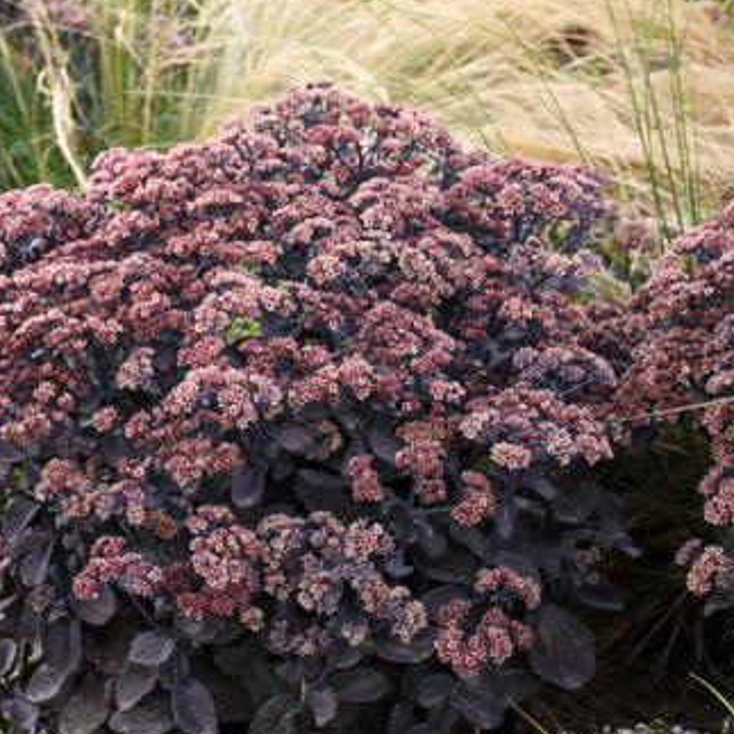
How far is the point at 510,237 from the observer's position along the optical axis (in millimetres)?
3233

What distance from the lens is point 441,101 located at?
4800 mm

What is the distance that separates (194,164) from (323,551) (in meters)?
0.79

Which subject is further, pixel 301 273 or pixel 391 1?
pixel 391 1

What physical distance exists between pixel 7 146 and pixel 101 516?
2.28 metres

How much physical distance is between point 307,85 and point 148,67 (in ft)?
5.31

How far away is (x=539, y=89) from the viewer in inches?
190

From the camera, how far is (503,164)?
3.25m

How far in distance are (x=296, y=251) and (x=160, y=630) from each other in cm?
74

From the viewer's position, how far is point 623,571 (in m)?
3.63

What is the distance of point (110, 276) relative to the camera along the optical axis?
9.56 feet

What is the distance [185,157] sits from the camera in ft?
10.3

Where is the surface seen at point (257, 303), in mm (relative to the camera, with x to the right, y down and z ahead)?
(-183, -107, 2840)

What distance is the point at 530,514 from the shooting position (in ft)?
10.1

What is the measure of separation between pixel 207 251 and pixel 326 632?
2.29ft

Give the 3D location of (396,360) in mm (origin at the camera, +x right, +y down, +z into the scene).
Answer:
(50, -11, 2881)

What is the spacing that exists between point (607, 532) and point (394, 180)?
2.51ft

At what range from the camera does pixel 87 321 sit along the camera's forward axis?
9.28ft

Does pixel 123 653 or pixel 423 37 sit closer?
pixel 123 653

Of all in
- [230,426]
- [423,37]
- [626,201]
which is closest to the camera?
[230,426]

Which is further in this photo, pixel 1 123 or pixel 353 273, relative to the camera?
pixel 1 123

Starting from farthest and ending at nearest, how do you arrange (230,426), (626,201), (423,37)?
(423,37) > (626,201) > (230,426)

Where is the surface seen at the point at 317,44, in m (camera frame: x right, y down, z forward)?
(-0.15, -0.94, 4.97)
